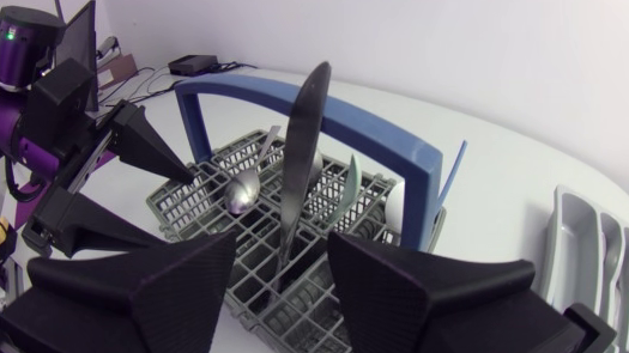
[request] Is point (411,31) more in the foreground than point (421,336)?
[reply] nope
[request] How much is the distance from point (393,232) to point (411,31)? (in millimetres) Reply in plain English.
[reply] Going straight from point (393,232) to point (411,31) covers 530 mm.
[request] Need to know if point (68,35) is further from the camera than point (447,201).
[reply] yep
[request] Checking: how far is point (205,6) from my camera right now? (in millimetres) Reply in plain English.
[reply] The image puts point (205,6) at a depth of 866 mm.
